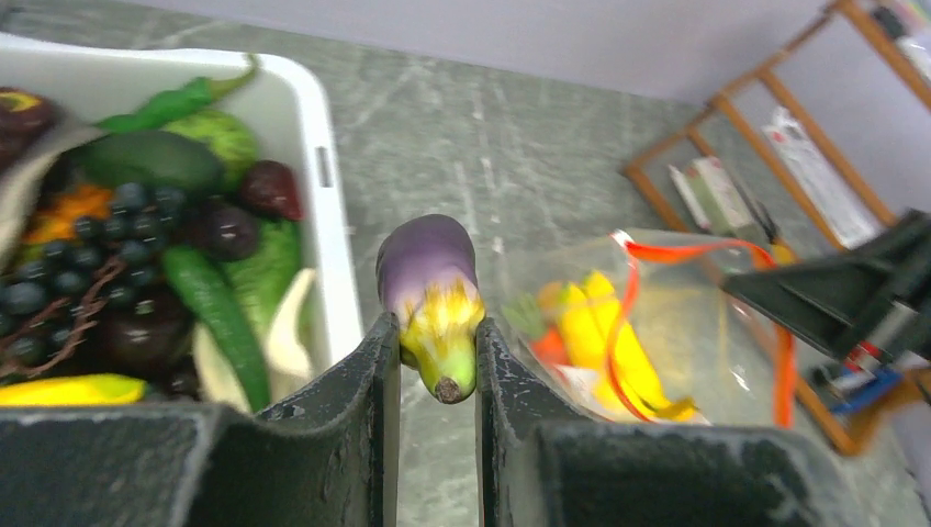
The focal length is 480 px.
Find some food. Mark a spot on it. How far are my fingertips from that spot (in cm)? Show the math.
Where the fingertips would meet: pixel (444, 322), depth ≈ 14.9 cm
Food: pixel (211, 126), depth ≈ 38.3 cm
Ahead = object depth − fingertip depth = 38.3 − 14.9 = 23.4 cm
Right of the fingertips ≈ -20.0 cm
Down from the fingertips ≈ -13.1 cm
Straight-line distance = √(ahead² + right² + down²) = √(23.4² + (-20.0)² + (-13.1)²) = 33.5 cm
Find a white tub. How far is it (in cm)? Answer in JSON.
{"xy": [101, 81], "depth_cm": 35.6}
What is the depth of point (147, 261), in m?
0.33
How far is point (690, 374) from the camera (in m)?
0.61
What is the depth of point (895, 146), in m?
0.74
